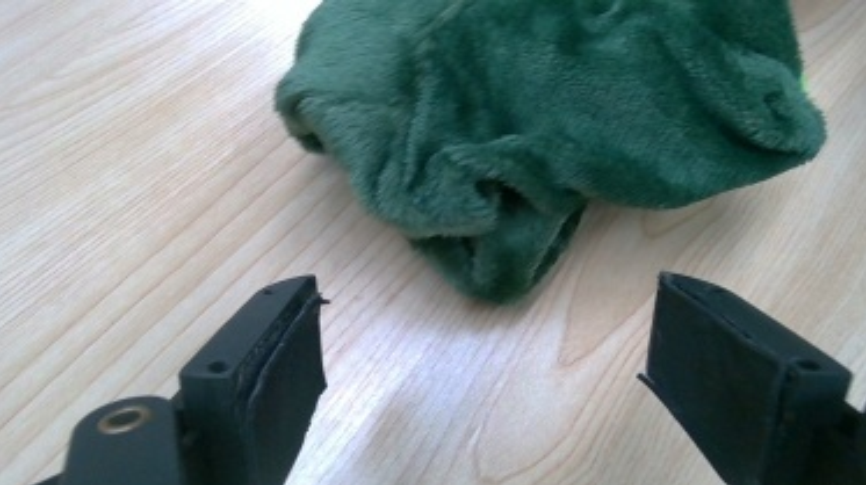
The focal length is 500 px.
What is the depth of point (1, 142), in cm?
19.5
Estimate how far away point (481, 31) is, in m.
0.14
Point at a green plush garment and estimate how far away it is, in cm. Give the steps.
Position in the image: (500, 110)
Opposite edges: (312, 150), (818, 150)
Apparent size = 818 - 312 = 506 px
Actual size ≈ 14.8 cm
Depth = focal length × actual size / apparent size = 500 × 14.8 / 506 = 14.6 cm
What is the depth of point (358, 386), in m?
0.15
